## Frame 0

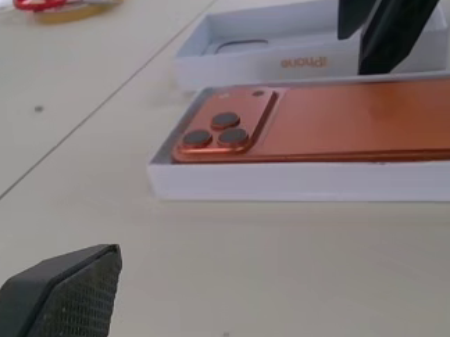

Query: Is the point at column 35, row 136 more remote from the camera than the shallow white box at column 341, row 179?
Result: Yes
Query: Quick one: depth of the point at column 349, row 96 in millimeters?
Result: Estimated at 287 mm.
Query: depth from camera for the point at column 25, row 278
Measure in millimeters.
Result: The camera is 79 mm from the point at column 25, row 278.
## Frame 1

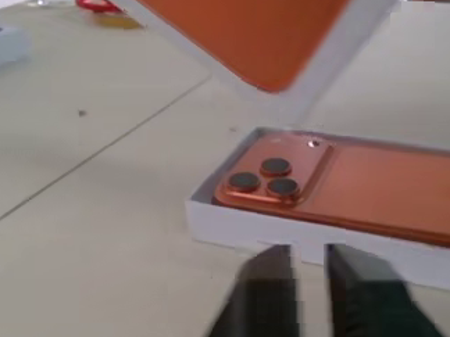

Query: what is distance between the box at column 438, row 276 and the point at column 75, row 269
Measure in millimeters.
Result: Roughly 154 mm.
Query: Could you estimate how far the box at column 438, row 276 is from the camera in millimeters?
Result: Looks like 215 mm.
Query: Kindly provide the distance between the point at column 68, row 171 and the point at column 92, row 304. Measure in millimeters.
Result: They're about 126 mm apart.
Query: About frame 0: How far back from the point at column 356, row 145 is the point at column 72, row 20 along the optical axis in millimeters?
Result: That's about 388 mm.
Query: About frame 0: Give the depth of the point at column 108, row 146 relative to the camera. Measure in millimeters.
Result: About 345 mm.
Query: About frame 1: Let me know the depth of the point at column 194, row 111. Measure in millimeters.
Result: Roughly 397 mm.
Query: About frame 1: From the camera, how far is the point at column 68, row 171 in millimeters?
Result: It's 330 mm away.
